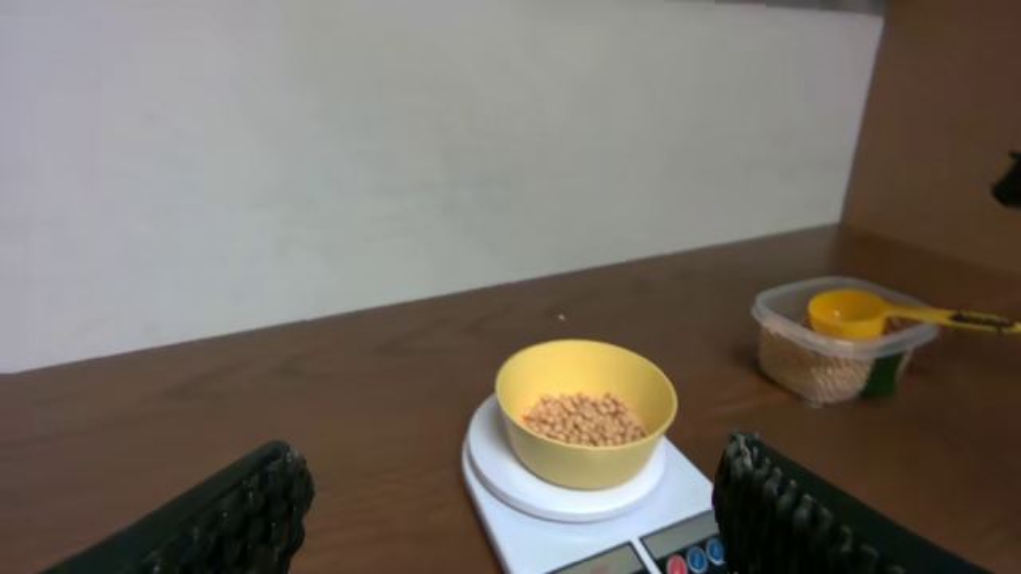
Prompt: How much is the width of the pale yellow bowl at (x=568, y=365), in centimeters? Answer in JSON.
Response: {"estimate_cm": 11.4}

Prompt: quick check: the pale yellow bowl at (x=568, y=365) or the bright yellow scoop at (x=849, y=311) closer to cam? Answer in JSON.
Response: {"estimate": "pale yellow bowl"}

